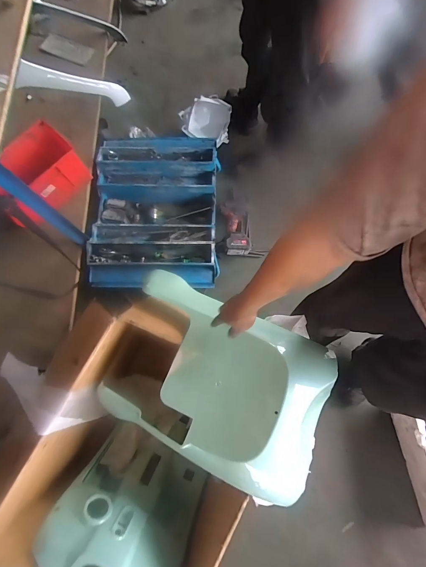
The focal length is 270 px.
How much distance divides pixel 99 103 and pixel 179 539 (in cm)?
168.6

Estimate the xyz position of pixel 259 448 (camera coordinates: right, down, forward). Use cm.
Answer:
(11.0, 39.5, 64.5)

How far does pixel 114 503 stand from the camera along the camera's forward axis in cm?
73.5

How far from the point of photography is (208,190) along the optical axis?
3.869ft

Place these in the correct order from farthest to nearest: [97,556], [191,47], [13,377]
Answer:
1. [191,47]
2. [13,377]
3. [97,556]

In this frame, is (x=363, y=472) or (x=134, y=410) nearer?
(x=134, y=410)

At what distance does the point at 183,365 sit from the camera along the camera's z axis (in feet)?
2.223

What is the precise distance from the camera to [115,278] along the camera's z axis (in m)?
1.125

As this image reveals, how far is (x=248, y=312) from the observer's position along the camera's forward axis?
542mm

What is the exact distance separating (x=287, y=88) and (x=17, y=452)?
178.9 centimetres

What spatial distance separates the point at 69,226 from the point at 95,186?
29.4cm

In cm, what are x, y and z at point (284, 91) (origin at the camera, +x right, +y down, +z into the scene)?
(31.8, -85.6, 121.3)

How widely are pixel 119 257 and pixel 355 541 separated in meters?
1.417

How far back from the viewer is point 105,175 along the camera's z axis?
1.186 metres

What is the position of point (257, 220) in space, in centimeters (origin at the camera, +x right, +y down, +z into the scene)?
(25.4, -35.9, 155.2)

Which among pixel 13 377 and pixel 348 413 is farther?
pixel 348 413

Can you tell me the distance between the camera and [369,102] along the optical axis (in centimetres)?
135.0

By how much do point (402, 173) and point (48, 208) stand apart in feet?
3.074

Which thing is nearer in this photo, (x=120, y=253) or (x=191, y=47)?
(x=120, y=253)

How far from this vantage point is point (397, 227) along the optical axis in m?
0.257

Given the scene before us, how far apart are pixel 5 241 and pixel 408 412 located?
130.6 cm

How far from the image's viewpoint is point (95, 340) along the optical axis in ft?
2.993

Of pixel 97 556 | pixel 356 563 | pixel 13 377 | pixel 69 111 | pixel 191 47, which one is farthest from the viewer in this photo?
pixel 191 47
